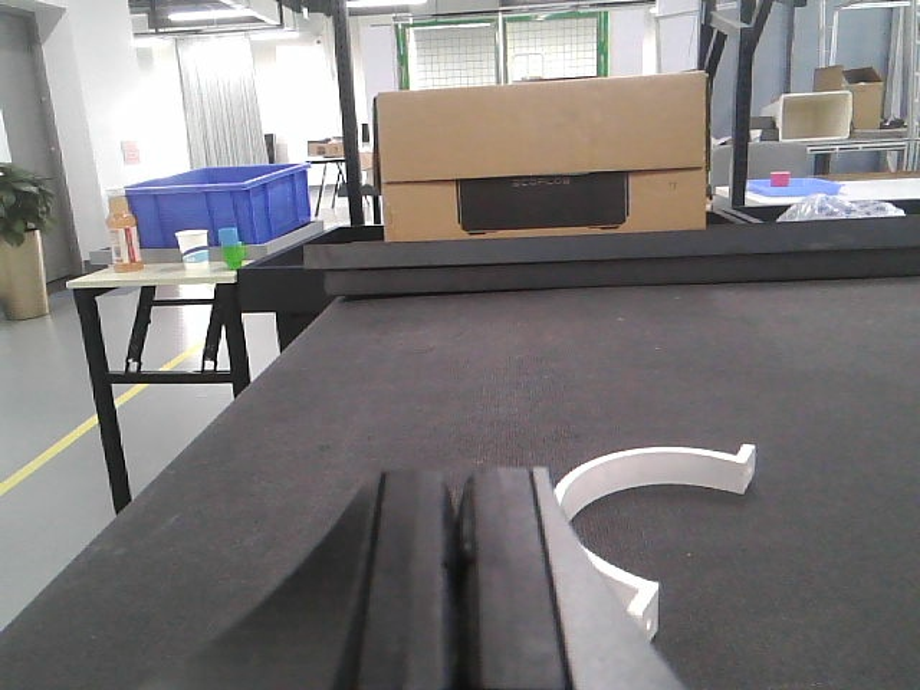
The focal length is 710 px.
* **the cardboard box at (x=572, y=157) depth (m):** 0.991
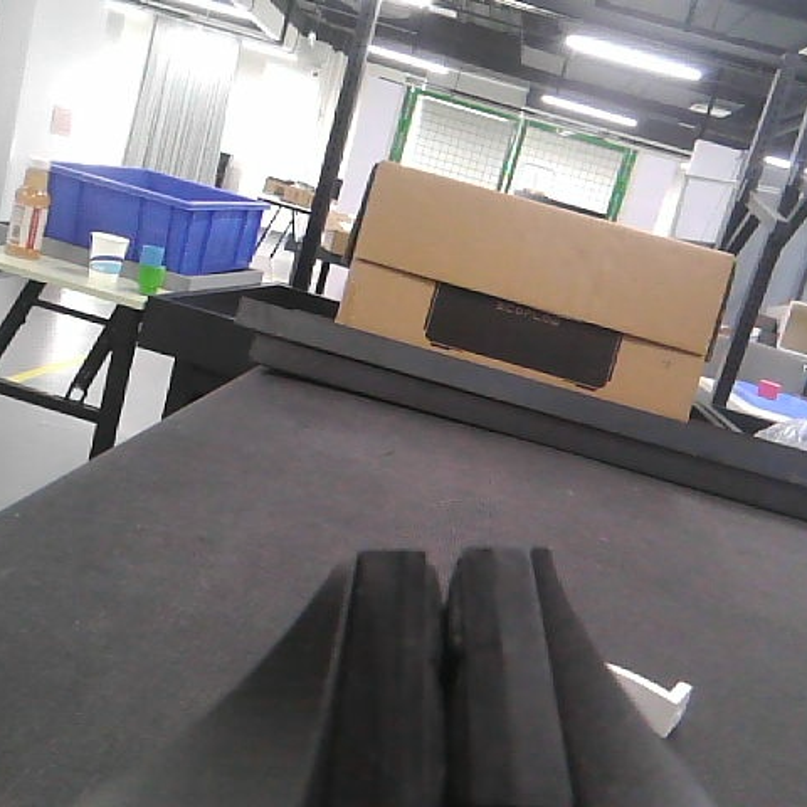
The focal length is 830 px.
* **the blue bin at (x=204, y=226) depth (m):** 1.656
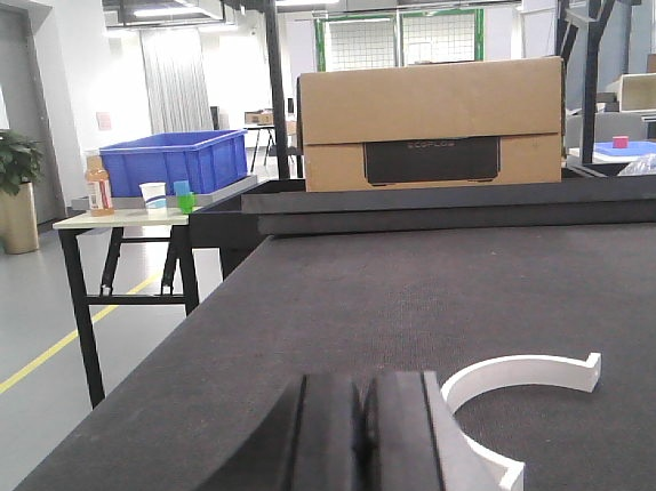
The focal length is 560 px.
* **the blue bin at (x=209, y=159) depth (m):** 1.674
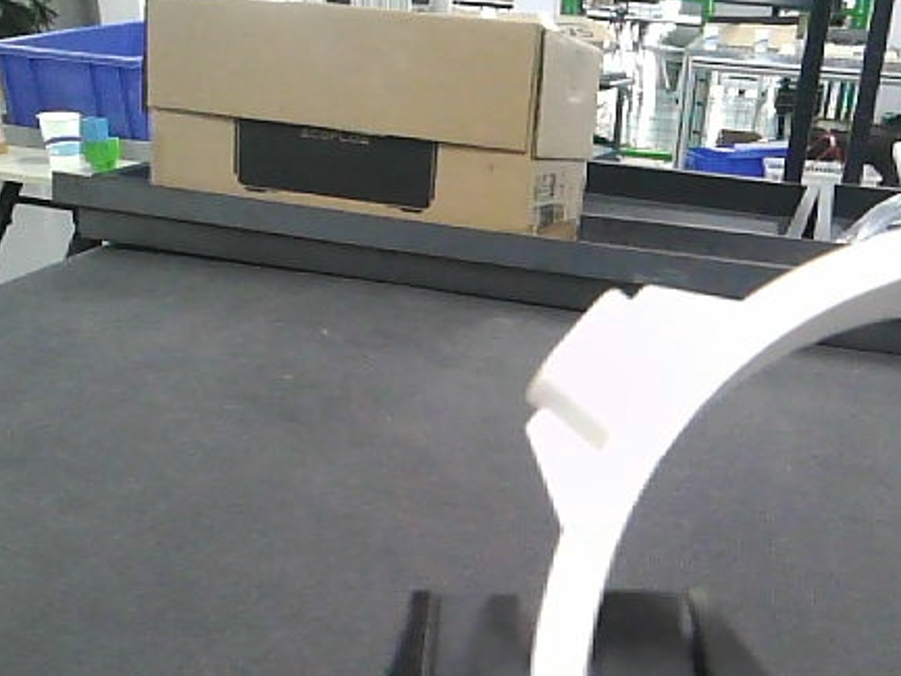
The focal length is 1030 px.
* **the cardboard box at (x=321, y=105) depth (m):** 1.126
